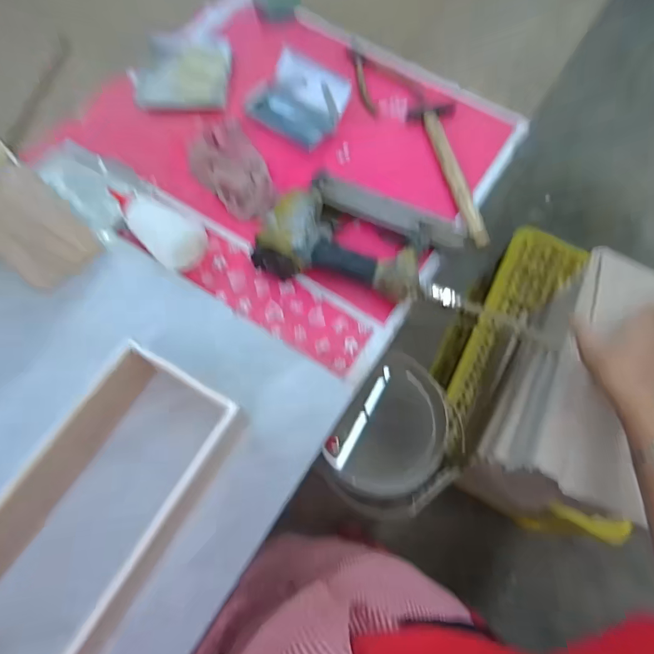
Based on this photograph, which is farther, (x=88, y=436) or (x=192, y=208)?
(x=192, y=208)

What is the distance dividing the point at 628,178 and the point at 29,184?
5.764 ft

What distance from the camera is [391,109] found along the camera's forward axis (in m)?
0.640

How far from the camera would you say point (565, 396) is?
51.9 centimetres

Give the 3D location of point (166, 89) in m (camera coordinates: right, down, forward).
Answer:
(-0.244, -0.361, 0.633)

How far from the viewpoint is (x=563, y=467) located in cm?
48.0

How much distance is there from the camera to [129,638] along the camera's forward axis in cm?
37.7

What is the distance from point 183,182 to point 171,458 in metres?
0.365

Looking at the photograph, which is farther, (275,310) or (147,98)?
(147,98)

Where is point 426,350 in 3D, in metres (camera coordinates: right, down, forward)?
(0.315, 0.073, 1.320)

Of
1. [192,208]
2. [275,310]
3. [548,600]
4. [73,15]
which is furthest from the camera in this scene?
[548,600]

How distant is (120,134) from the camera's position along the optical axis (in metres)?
0.602

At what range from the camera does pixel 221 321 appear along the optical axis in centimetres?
49.8

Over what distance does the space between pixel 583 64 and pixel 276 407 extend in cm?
164.2

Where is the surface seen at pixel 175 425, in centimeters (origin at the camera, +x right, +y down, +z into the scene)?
(-16.5, 10.7, 45.2)

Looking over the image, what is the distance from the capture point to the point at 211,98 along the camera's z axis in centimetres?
62.0

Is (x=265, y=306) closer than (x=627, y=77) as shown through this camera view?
Yes

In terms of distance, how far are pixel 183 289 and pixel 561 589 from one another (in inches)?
43.96

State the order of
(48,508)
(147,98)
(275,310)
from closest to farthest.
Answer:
(48,508) < (275,310) < (147,98)

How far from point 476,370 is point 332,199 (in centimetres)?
53.3

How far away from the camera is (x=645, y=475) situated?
388 mm

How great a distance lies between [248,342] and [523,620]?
0.991 meters

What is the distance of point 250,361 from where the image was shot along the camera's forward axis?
47.7cm
